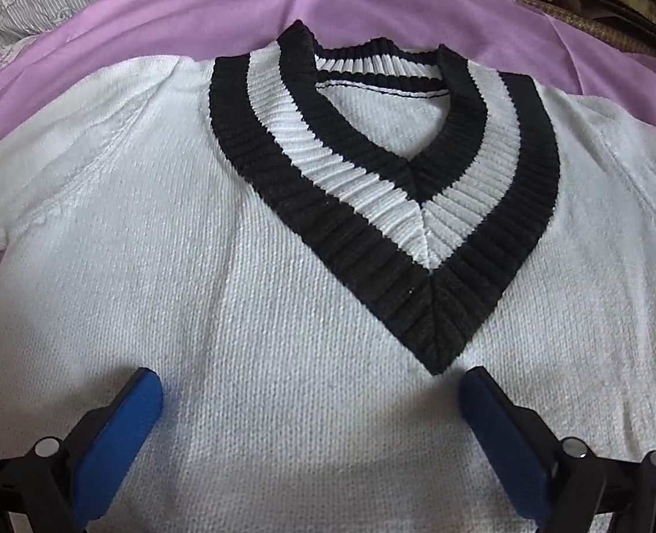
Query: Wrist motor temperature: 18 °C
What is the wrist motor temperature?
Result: The wrist motor temperature is 18 °C.
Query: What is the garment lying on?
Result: The white sweater is lying on a purple cloth.
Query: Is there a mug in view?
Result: No, there isn't.
Query: Tell me how far into the scene the lilac sheet seen at (94, 30) sits, measured from the camera. (Unit: centimetres)
Result: The lilac sheet seen at (94, 30) appears at a camera distance of 24.5 centimeters.
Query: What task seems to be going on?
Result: Handling or folding a sweater
